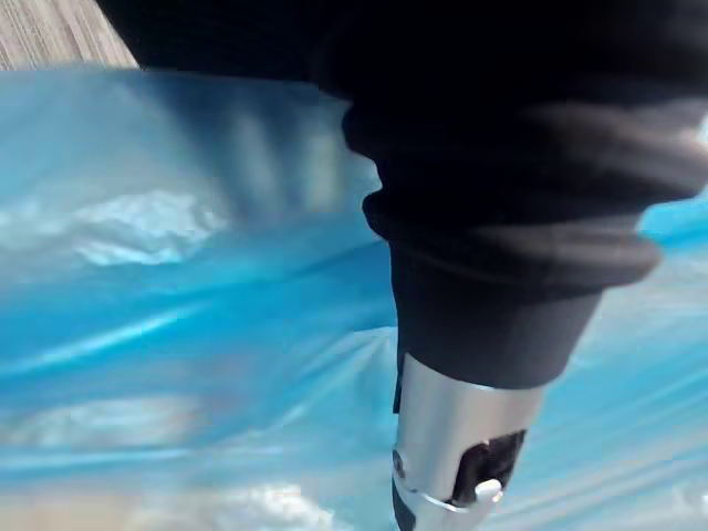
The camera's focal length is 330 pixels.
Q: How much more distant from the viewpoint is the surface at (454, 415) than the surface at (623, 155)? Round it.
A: 5 cm
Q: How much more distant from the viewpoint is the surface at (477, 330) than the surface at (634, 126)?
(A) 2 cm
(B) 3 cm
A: B
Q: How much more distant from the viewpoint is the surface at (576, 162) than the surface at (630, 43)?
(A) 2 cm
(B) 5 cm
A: A
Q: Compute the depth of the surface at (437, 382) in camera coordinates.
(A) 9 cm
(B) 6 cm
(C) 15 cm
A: C
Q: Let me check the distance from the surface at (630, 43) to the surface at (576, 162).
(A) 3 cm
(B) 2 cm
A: A
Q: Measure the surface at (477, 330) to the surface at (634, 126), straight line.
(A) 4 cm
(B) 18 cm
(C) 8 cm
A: C
